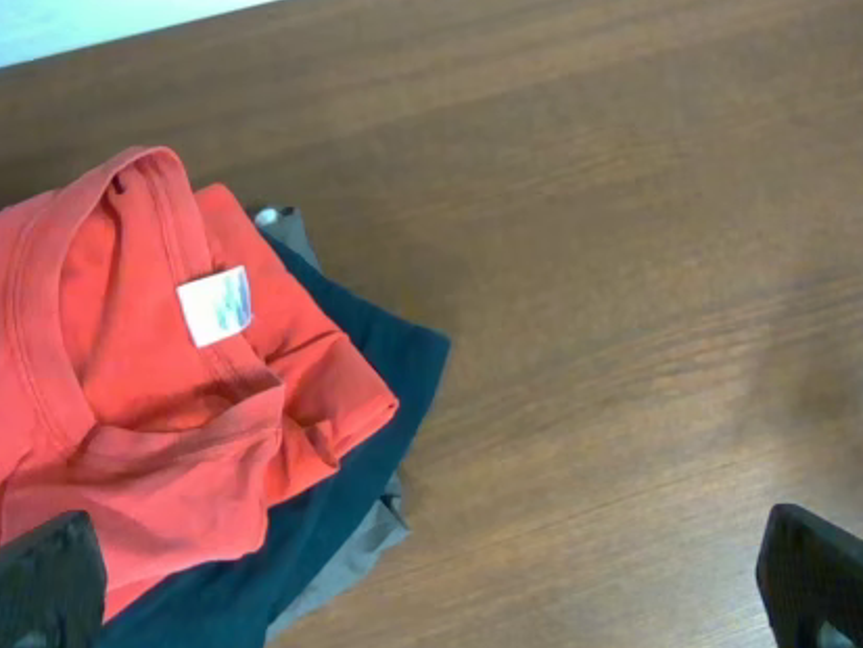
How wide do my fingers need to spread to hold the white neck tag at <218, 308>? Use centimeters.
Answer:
To grasp the white neck tag at <218, 308>, the gripper must open about 3.5 cm.
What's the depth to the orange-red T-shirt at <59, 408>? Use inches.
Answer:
In camera coordinates, the orange-red T-shirt at <59, 408> has a depth of 12.8 in.
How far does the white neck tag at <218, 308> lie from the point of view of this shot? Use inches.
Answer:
The distance between the lens and the white neck tag at <218, 308> is 14.2 in.
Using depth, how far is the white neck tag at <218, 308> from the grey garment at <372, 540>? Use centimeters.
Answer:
Taking depth into account, the white neck tag at <218, 308> and the grey garment at <372, 540> are 17.9 cm apart.
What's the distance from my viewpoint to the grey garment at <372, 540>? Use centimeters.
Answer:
The depth of the grey garment at <372, 540> is 42.9 cm.
